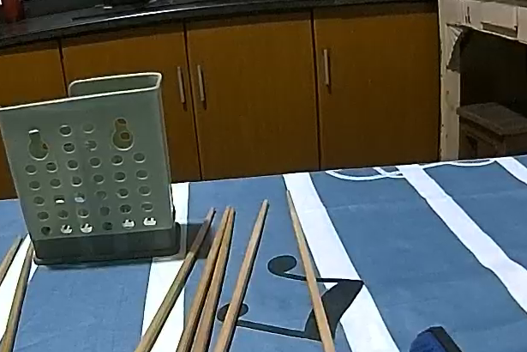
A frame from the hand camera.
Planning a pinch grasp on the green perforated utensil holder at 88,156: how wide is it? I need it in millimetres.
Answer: 129 millimetres
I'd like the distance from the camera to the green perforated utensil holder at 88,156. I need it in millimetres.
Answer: 410 millimetres
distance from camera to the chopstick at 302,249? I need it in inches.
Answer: 16.6 inches
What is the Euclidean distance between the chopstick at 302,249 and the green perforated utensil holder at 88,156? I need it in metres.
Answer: 0.187 metres
